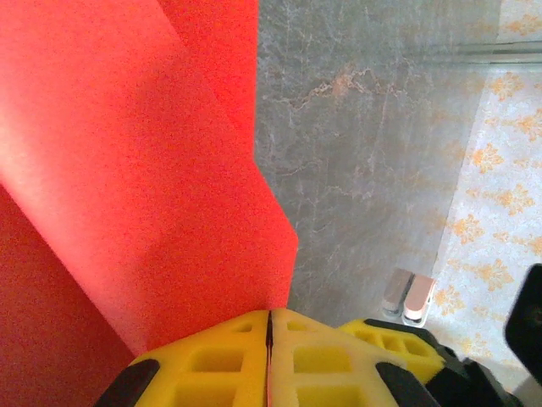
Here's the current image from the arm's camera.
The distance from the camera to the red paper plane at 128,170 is 58 millimetres.
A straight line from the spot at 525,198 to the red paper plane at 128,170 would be 725 millimetres long.
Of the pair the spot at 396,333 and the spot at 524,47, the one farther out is the spot at 524,47.
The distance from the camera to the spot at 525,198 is 593 millimetres.
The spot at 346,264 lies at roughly 198 millimetres from the camera.
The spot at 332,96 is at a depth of 135 millimetres.
